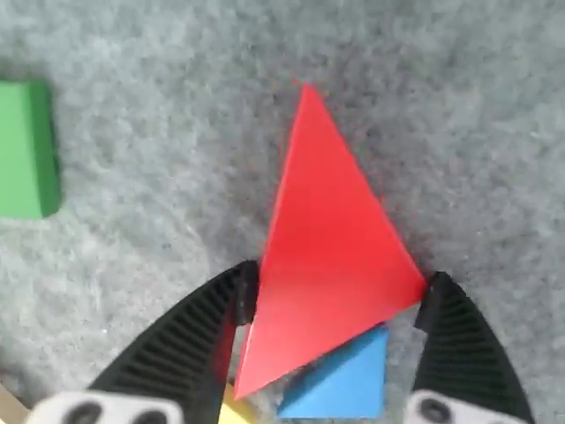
what is distance of the red triangle located at (x=327, y=257) to the camera
Roughly is fine. Use a full sentence.
Answer: The distance between the lens and the red triangle located at (x=327, y=257) is 110 mm.
What's the camera's distance to the spot at pixel (x=392, y=273)? Roughly is fine. Use a full sentence.
Answer: Along the camera's viewing axis, the spot at pixel (x=392, y=273) is 112 mm out.
Is the spot at pixel (x=437, y=387) farther from the camera than the spot at pixel (x=513, y=107)?
Answer: No.
Checking: how far is the spot at pixel (x=53, y=191) from my camera right now? Roughly is fine. Use a full sentence.
Answer: The depth of the spot at pixel (x=53, y=191) is 115 mm.
The spot at pixel (x=369, y=206) and the spot at pixel (x=116, y=299): how much farther off is the second one? Roughly is fine. Use a full sentence.
Answer: Subtracting the depth of the spot at pixel (x=369, y=206) from that of the spot at pixel (x=116, y=299) gives 23 mm.
Report the depth value at the spot at pixel (x=538, y=33). Roughly is fine. Use a full sentence.
Answer: The depth of the spot at pixel (x=538, y=33) is 98 mm.
